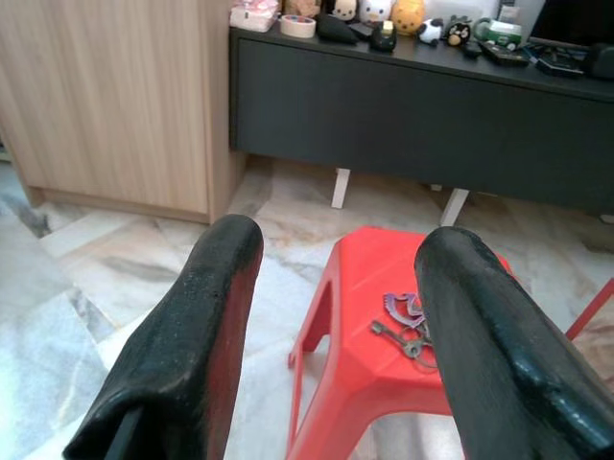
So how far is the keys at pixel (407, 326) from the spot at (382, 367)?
about 0.067 m

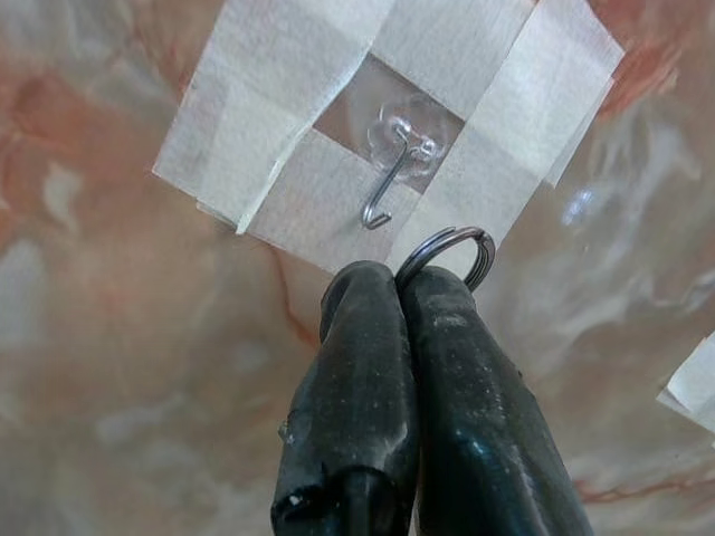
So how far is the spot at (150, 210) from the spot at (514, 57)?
about 0.110 m

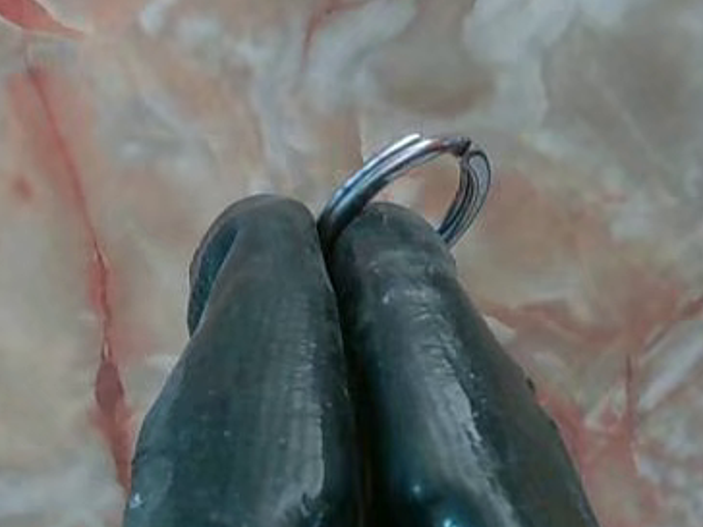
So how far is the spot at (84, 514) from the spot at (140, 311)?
about 0.156 m

